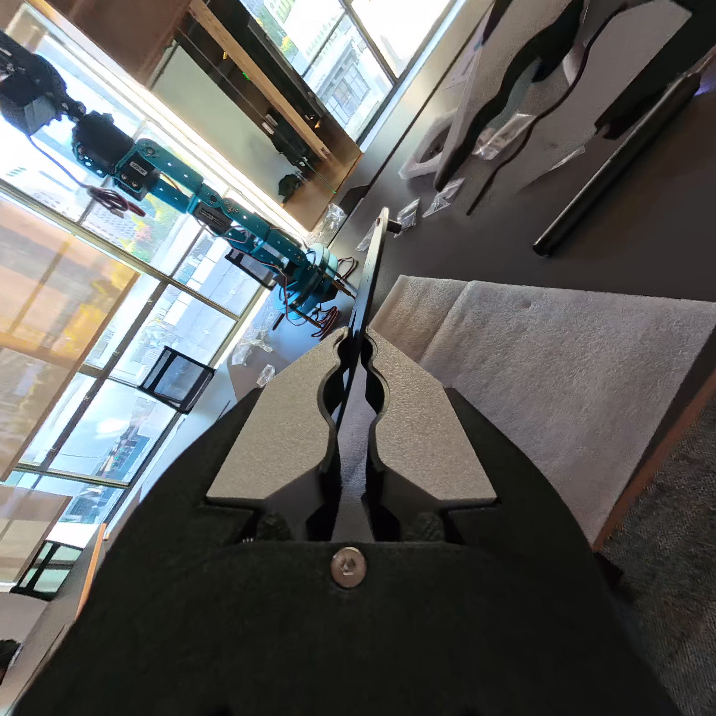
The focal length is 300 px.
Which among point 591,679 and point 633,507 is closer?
point 591,679

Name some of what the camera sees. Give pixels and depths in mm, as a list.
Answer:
- dark table (484, 251): 308 mm
- black tube (612, 171): 236 mm
- thin black plate (370, 263): 159 mm

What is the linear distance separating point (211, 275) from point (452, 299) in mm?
3598

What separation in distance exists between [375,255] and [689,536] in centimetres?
119.9

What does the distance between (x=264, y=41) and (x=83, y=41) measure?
4.025 feet

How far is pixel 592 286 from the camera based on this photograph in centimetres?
21.7

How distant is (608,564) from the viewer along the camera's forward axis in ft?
2.807

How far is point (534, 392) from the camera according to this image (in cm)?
20.9

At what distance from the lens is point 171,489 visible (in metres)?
0.067

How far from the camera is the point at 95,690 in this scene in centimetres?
3.9

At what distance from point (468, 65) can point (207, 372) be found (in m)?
2.527

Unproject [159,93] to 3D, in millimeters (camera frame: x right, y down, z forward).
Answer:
(-1458, -1942, 2202)

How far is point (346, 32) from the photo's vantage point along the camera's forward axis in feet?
10.384

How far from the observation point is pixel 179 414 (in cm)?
364.4

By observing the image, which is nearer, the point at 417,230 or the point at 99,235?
the point at 417,230

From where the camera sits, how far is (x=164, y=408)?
3.570m

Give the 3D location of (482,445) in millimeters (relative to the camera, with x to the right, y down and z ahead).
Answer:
(32, 22, 76)

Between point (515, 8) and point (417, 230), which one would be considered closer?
point (515, 8)
